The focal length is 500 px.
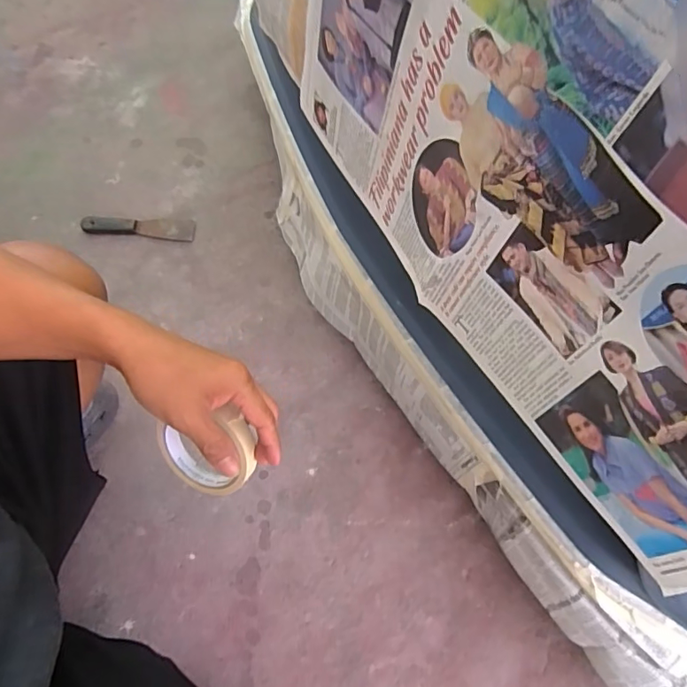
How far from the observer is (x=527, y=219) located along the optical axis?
0.319m

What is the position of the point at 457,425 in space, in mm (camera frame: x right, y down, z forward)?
(133, 97, 581)

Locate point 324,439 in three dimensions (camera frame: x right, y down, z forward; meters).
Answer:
(-0.030, 0.148, 0.755)

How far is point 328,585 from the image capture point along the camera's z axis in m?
0.660

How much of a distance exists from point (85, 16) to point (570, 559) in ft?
4.879

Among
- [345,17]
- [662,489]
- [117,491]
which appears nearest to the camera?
[662,489]

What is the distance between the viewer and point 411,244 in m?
0.429

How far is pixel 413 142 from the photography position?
388 millimetres

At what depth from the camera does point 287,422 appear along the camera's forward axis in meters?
0.763

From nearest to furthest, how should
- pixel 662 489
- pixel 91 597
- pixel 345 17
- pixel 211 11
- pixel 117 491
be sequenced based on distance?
pixel 662 489 → pixel 345 17 → pixel 91 597 → pixel 117 491 → pixel 211 11

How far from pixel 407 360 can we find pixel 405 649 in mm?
376

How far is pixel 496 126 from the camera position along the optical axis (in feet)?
1.023

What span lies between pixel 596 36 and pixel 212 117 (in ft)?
3.097

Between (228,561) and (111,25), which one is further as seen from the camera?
(111,25)

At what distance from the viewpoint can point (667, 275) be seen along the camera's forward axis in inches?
10.06

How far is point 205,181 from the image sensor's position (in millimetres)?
969

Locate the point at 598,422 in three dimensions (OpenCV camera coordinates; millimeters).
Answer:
(167, 53, 327)

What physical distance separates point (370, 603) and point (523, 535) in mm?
232

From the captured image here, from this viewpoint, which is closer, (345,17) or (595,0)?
(595,0)

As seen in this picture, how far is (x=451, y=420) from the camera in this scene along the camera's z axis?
587 millimetres

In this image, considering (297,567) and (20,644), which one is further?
(297,567)

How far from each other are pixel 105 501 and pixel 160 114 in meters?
0.770

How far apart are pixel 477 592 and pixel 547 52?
0.632m
